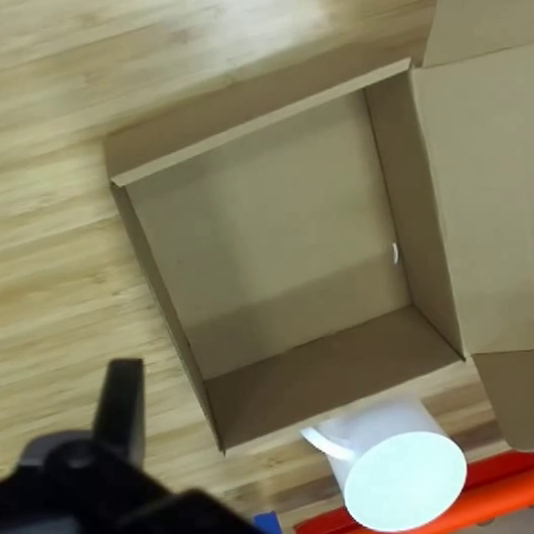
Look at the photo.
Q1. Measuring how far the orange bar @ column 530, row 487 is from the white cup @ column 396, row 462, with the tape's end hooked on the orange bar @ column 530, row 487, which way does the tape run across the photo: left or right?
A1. left

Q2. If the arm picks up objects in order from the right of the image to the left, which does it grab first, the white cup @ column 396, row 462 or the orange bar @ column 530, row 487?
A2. the orange bar

